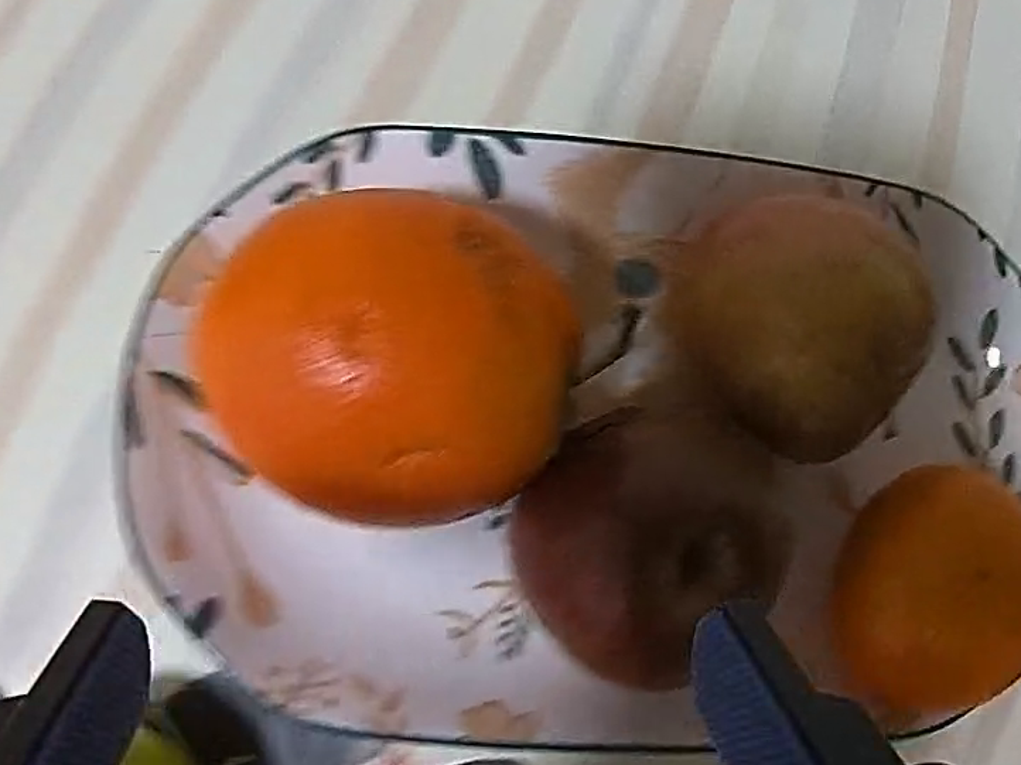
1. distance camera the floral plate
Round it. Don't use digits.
Twenty-two centimetres.
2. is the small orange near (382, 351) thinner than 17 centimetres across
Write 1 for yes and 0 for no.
1
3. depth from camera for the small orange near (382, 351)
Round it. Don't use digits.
Sixteen centimetres.
